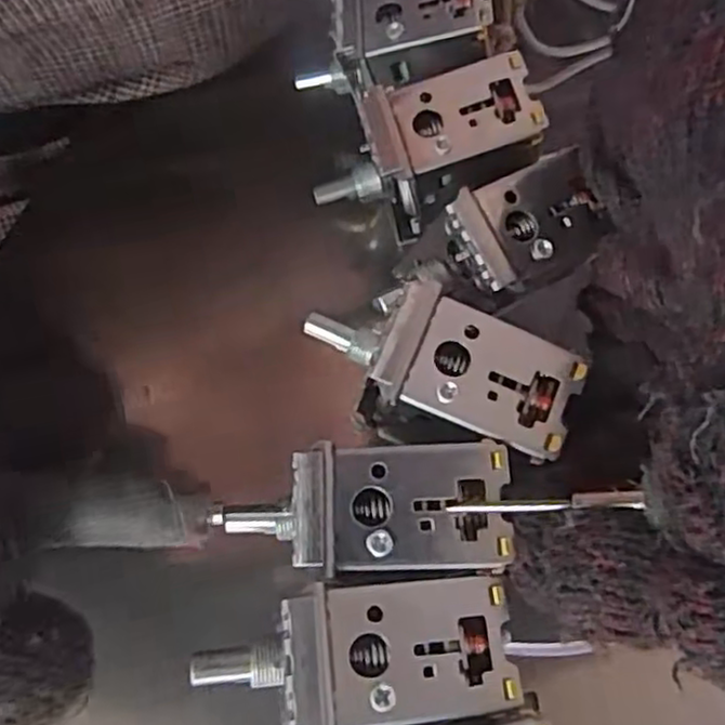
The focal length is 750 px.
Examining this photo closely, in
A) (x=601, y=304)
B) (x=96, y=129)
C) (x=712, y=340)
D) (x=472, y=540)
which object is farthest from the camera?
(x=96, y=129)

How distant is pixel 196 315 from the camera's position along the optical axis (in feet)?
0.894

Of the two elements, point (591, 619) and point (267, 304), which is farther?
point (267, 304)

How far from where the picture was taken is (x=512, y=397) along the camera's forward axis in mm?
139

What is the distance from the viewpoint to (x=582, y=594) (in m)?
0.113

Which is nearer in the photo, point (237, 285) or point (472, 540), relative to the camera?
point (472, 540)

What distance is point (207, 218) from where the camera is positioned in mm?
270

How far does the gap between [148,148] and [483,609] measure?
7.89 inches

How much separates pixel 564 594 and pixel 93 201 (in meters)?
0.210

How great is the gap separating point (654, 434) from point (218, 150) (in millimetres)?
199

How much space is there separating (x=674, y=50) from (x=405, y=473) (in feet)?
0.286

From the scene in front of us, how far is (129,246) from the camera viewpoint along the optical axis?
264 mm

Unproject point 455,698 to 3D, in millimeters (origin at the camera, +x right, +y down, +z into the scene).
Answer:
(15, 54, 122)

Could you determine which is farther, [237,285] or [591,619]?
[237,285]

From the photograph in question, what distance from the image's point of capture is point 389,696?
120 millimetres

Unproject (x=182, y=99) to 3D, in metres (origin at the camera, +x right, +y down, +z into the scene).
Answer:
(-0.062, -0.091, 0.259)

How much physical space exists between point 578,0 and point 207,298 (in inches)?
6.18

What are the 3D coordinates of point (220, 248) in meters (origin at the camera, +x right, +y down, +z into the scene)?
(-0.051, -0.041, 0.273)

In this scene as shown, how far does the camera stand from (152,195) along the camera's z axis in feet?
0.869

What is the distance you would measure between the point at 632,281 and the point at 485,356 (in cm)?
3.1

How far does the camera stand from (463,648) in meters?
0.126

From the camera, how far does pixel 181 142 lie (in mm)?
263

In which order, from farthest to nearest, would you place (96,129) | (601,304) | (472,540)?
(96,129), (601,304), (472,540)
